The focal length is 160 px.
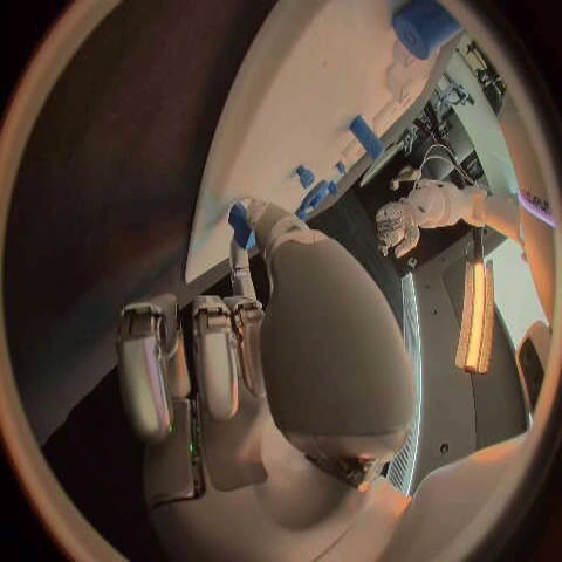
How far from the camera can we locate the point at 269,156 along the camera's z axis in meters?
0.09

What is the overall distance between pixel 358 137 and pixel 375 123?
13.0 centimetres

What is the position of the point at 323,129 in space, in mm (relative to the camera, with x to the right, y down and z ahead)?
(36, -93, 96)

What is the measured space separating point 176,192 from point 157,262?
0.06m

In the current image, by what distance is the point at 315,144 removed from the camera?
110 mm

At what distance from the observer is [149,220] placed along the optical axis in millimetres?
75

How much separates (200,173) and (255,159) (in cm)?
3.5

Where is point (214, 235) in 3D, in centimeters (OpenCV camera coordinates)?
(-5.9, -3.5, 14.2)

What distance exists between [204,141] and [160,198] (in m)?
0.04

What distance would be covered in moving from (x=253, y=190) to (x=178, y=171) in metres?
0.05

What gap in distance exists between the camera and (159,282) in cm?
13.3

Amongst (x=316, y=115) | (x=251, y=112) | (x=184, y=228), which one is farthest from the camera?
(x=184, y=228)

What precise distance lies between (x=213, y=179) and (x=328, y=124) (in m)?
0.09

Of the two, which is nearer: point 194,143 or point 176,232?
point 194,143

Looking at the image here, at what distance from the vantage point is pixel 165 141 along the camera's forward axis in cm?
5.0

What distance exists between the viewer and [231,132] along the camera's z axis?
63mm

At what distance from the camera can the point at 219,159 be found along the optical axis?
7.4cm

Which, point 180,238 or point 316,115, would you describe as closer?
point 316,115

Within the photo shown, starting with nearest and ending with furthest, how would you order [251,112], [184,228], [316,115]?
[251,112]
[316,115]
[184,228]

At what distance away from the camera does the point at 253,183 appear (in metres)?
0.10

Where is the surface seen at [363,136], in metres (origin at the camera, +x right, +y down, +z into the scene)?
(0.081, -0.108, 0.110)

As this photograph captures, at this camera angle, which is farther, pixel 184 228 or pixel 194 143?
pixel 184 228

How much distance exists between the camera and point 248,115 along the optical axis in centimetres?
5.5
